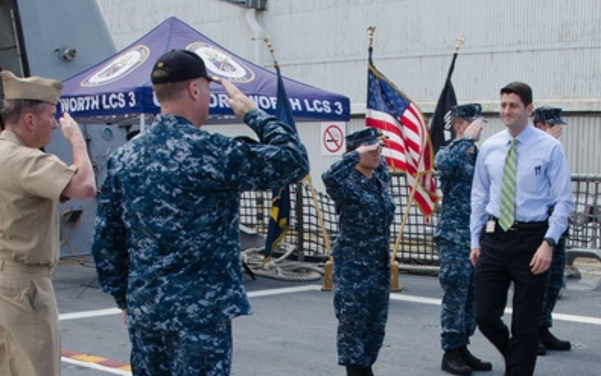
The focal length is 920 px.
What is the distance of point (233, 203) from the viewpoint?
3.56m

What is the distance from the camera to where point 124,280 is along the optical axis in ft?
12.5

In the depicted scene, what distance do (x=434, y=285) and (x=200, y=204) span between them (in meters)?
7.97

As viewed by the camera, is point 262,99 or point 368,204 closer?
point 368,204

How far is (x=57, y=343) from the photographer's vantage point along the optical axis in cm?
419

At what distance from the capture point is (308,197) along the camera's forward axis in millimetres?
13672

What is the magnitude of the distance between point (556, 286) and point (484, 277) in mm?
2363

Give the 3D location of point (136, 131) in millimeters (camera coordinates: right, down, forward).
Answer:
(-2269, -780, 12872)

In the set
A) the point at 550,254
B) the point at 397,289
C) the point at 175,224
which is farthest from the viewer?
the point at 397,289

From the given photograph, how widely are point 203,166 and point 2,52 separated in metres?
9.30

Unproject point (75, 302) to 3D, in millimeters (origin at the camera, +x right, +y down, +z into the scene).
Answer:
(-2345, 1188, 9782)

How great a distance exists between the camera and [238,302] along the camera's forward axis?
3543 millimetres

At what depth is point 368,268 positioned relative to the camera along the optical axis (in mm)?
6112

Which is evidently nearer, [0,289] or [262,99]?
[0,289]

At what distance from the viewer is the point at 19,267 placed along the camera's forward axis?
13.4 ft

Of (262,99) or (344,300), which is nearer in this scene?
(344,300)

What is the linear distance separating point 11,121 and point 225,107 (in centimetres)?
642

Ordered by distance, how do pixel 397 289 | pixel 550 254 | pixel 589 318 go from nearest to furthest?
1. pixel 550 254
2. pixel 589 318
3. pixel 397 289

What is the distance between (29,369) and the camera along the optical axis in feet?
13.4

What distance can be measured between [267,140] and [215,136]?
20cm

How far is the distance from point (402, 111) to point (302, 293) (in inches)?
93.4

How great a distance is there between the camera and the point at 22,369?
4.09 metres

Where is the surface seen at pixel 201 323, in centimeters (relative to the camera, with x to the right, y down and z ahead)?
(-36, 50, 345)
